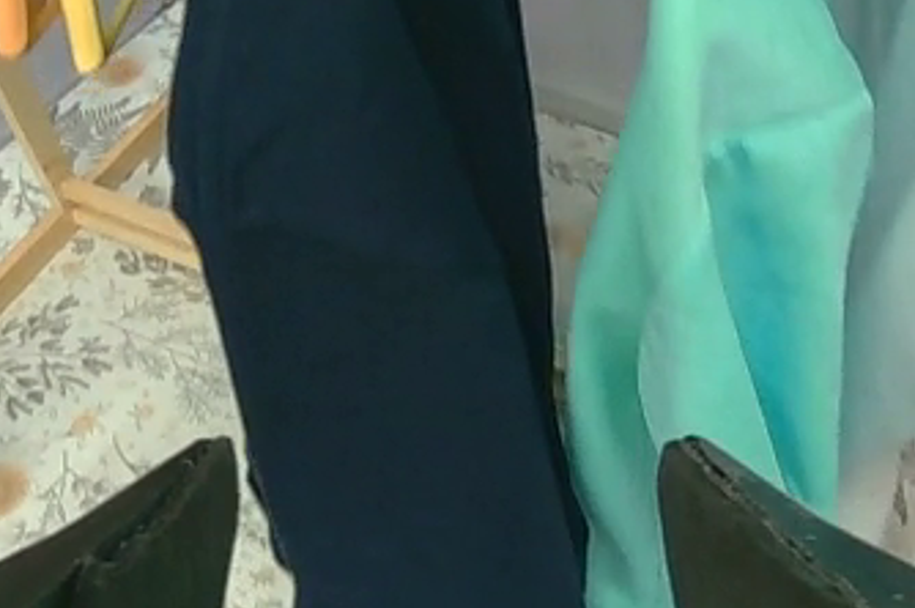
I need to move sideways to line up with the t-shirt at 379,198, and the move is 18 mm left.
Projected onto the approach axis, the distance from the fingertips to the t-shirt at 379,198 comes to 112 mm.
